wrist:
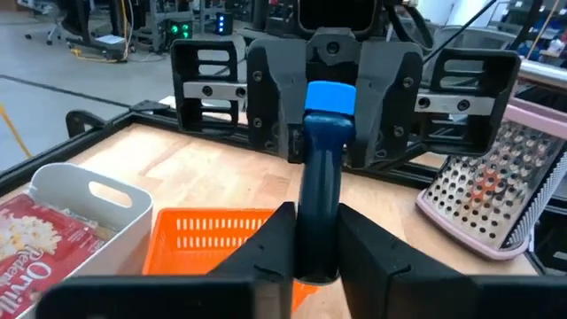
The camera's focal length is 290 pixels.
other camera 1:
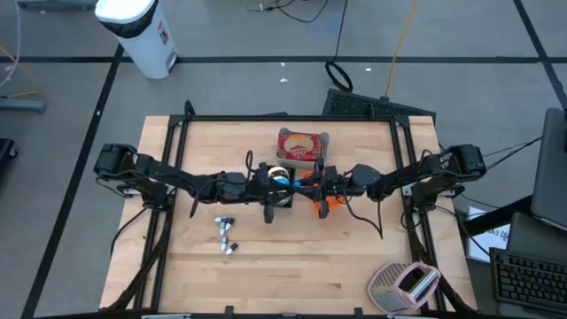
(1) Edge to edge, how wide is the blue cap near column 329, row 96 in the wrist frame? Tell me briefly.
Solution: Roughly 0.4 inches.
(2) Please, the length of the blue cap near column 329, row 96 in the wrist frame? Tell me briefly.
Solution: About 0.7 inches.
